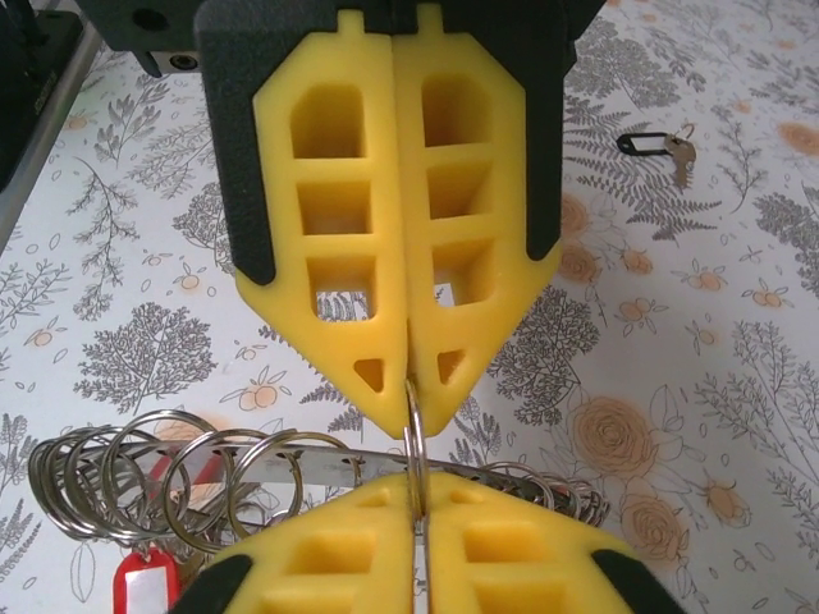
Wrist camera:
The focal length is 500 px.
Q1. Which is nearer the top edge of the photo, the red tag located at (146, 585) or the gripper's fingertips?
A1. The gripper's fingertips are nearer the top of the photo than the red tag located at (146, 585).

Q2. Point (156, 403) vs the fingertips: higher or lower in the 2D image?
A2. Point (156, 403) is higher in the 2D image.

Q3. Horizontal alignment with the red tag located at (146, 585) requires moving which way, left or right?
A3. Compared with the jaws, the red tag located at (146, 585) is off to the left.

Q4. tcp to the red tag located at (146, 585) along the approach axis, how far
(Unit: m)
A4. In the gripper's forward direction, the gap from the tips to the red tag located at (146, 585) measures 0.05 meters.

